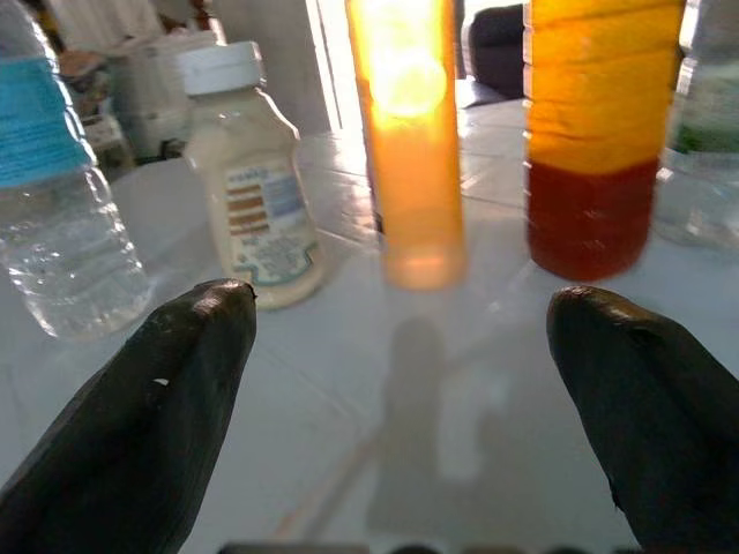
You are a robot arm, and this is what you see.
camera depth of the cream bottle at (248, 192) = 0.236 m
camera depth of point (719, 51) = 0.231 m
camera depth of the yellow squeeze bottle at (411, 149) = 0.231 m
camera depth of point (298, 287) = 0.269 m
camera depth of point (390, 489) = 0.159 m
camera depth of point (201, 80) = 0.218 m
